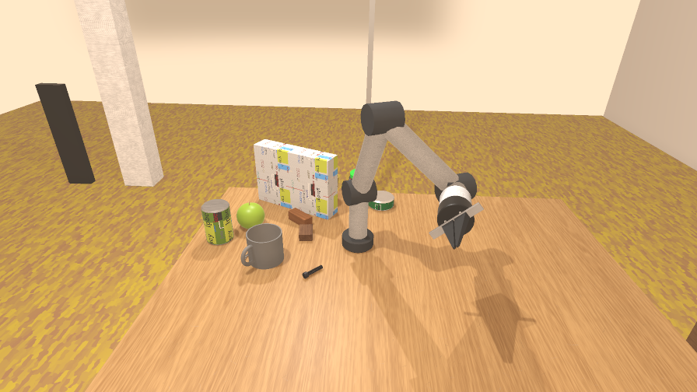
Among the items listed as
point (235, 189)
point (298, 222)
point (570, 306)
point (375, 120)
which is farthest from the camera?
point (235, 189)

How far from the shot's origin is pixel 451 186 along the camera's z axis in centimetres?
86.6

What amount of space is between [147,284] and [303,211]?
5.083 feet

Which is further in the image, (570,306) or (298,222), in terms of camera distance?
(298,222)

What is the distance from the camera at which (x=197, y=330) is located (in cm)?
83.3

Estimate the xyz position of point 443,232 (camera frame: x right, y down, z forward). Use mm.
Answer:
(186, 71, 788)

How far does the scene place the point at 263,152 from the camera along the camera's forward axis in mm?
1246

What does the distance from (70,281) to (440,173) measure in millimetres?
2401

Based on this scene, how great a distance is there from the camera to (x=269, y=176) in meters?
1.27

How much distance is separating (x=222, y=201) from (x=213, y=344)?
16.49 inches

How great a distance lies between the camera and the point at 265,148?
1.23 metres

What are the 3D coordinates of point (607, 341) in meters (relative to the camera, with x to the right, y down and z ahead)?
(0.533, 0.301, 0.823)

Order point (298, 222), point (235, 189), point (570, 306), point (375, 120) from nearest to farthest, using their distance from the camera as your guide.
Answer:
point (375, 120), point (570, 306), point (298, 222), point (235, 189)

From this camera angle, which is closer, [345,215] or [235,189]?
[345,215]

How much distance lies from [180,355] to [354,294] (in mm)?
386

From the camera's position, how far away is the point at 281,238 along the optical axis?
1.01 metres

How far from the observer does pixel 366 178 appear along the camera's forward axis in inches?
37.86

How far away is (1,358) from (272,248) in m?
1.77

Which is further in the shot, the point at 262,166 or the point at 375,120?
the point at 262,166

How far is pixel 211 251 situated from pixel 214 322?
0.879 feet

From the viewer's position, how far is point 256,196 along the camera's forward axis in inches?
53.62

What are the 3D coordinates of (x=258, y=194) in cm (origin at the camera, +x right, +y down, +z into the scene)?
(-30.0, -0.6, 133.3)

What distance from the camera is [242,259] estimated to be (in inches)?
38.22
